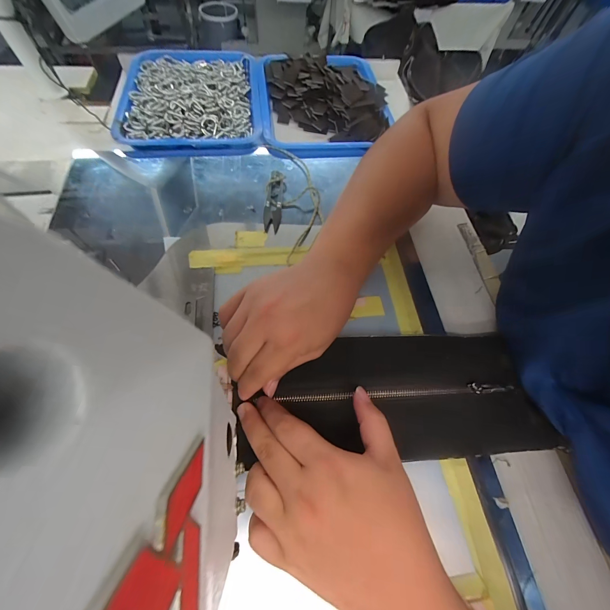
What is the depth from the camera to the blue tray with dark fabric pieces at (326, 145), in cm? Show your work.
Edges: (261, 118), (394, 118)
True size parallel to the image plane ≈ 24.2 cm
Size in the image = 394 − 261 = 133 px
Focal length ≈ 270 px
Depth = focal length × true size ÷ size in the image = 270 × 24.2 ÷ 133 = 49.1 cm
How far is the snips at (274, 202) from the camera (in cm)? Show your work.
Edges: (275, 171), (267, 232)
True size parallel to the image plane ≈ 8.4 cm
Size in the image = √((275 − 267)² + (232 − 171)²) = 62 px
Depth = focal length × true size ÷ size in the image = 270 × 8.4 ÷ 62 = 36.6 cm
